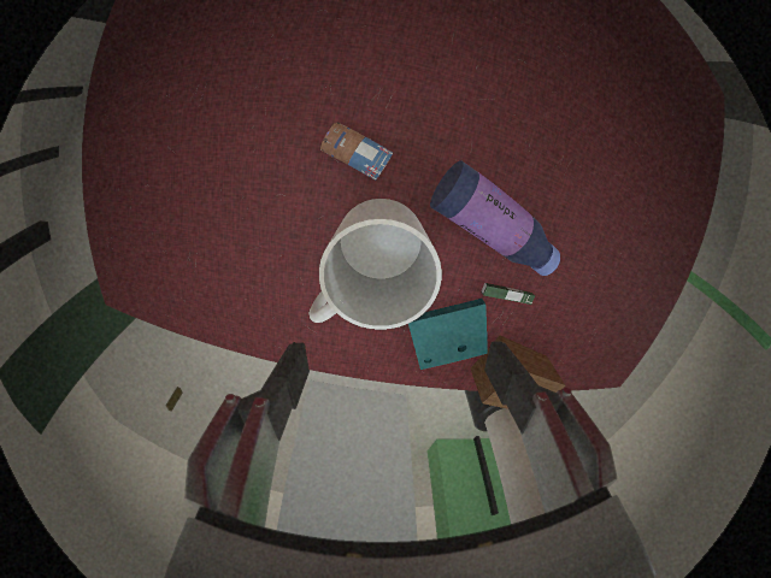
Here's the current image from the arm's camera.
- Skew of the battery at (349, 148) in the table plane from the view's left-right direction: 32°
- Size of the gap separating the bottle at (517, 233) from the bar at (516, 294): 3.3 cm
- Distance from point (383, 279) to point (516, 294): 14.0 cm
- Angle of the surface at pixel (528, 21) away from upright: 90°
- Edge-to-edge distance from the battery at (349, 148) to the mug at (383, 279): 1.7 cm
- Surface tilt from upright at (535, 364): 0°
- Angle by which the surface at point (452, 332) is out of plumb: 90°
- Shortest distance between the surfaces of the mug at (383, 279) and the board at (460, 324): 4.7 cm
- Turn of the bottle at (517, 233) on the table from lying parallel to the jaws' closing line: 29°
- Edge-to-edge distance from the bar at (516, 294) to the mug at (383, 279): 7.4 cm
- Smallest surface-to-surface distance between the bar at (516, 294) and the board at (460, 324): 0.7 cm
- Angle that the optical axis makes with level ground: 61°
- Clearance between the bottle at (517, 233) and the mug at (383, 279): 1.4 cm
